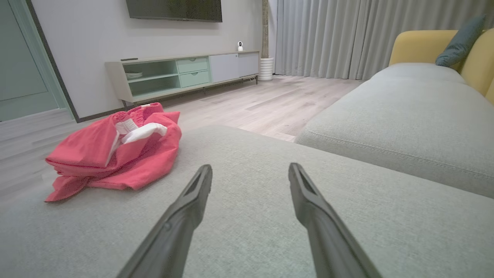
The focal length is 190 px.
The horizontal direction the plant must move in the image to reach the garment near [115, 155] is left.
toward the garment near [115, 155], the camera-relative depth direction for the plant: closer
Toward the plant, the garment near [115, 155] must move in the image in this vertical direction: up.
